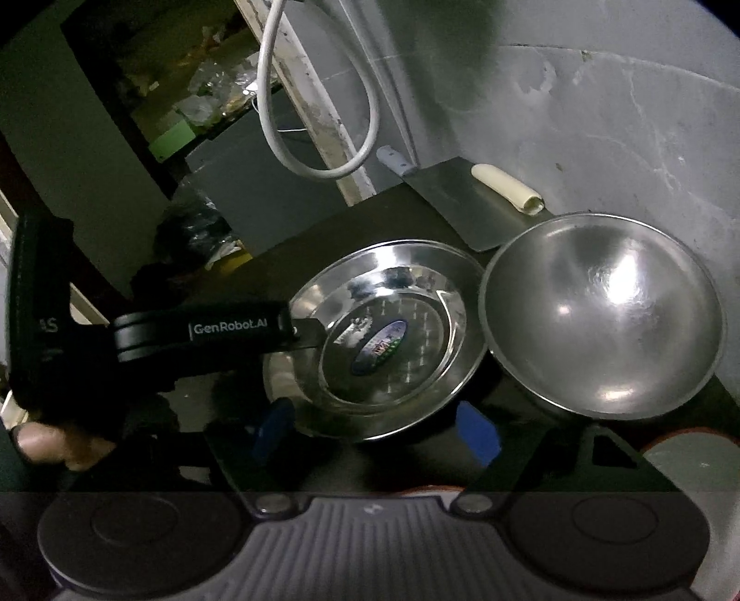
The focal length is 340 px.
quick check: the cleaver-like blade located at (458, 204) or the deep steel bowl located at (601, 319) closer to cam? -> Should be the deep steel bowl.
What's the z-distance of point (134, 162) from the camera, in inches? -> Approximately 52 inches.
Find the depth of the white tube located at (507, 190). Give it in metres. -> About 0.26 metres.
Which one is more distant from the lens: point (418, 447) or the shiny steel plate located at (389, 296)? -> The shiny steel plate located at (389, 296) is further.
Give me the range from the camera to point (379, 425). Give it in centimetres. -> 17 centimetres.
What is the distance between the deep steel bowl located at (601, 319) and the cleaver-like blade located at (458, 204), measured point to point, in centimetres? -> I get 18 centimetres.
